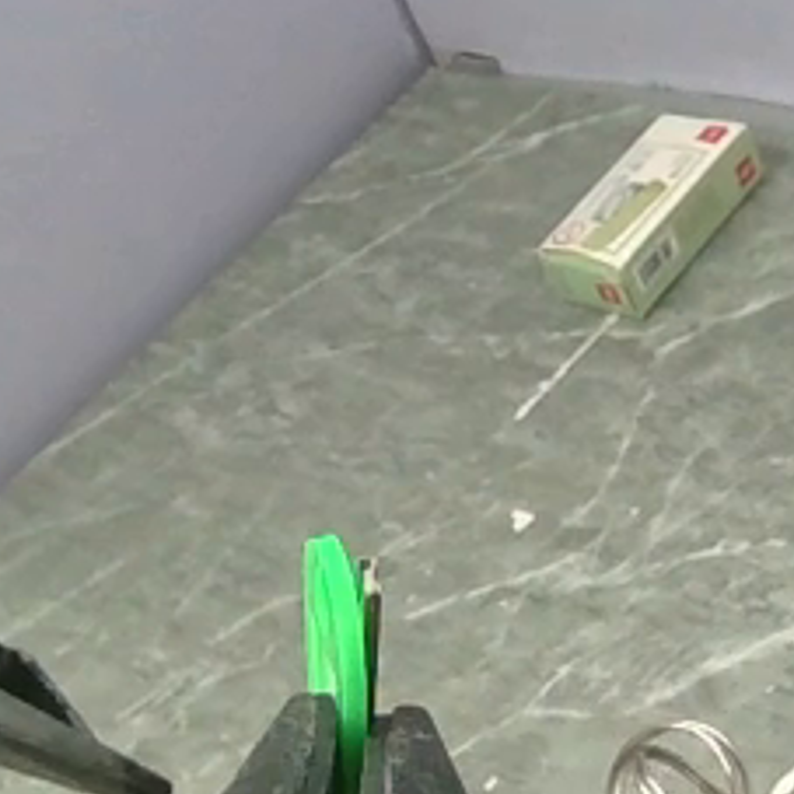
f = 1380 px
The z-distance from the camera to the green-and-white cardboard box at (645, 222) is 0.666m.
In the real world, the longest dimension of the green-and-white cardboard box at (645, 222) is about 0.117m.
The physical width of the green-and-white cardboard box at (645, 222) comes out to 0.060m.
